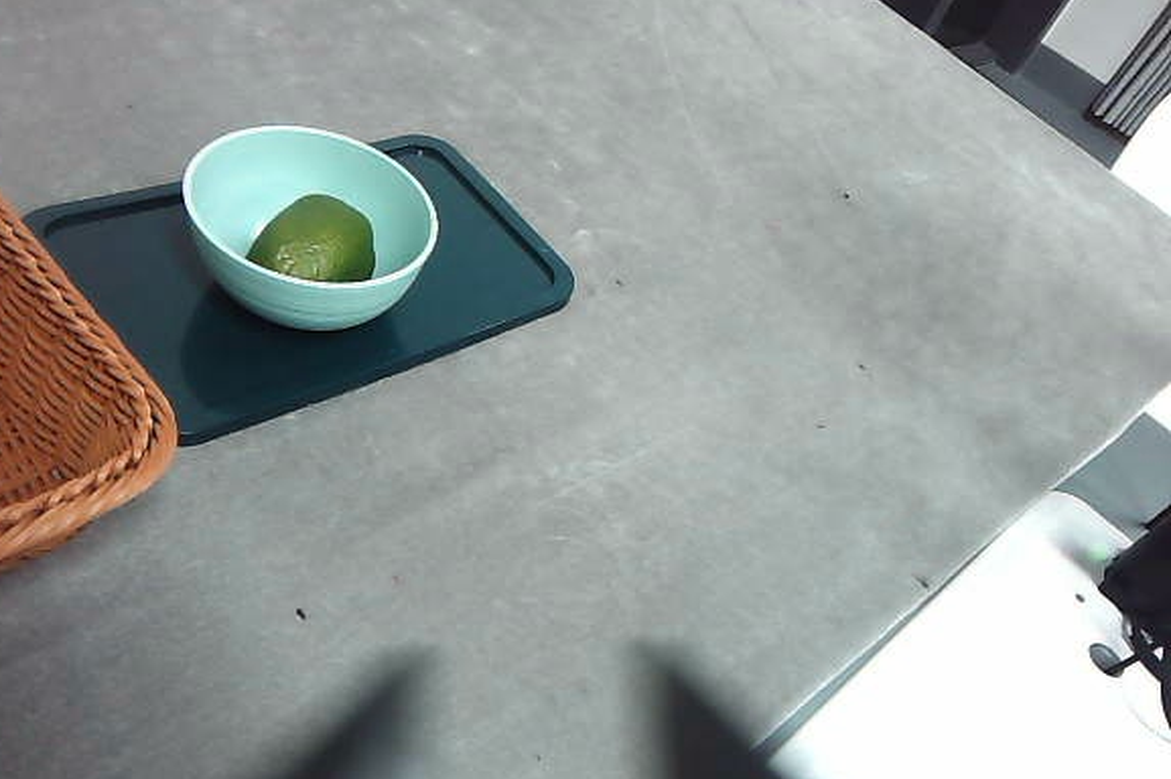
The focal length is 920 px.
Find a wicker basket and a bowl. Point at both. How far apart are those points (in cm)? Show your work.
Wicker basket: at (19, 425), depth: about 39.0 cm
Bowl: at (252, 171), depth: about 49.1 cm
Offset in the image plane: about 15.3 cm
Depth offset = 49.1 - 39.0 = 10.1 cm
Total distance = sqrt(offset in the image plane^2 + depth offset^2) = sqrt(15.3^2 + 10.1^2) = 18.3 cm
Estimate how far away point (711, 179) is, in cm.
70.0
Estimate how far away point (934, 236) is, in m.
0.741
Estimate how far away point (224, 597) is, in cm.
37.9
